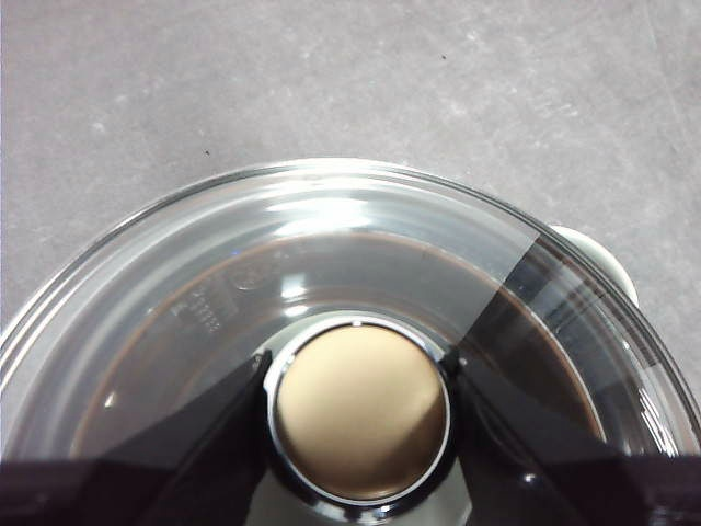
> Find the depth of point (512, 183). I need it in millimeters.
403 mm.
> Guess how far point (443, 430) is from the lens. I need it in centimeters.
10.8 cm.
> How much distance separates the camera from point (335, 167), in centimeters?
18.5 cm.
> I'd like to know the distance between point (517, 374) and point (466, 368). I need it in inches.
2.5 in.
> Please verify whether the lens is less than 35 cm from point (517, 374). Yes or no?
Yes.
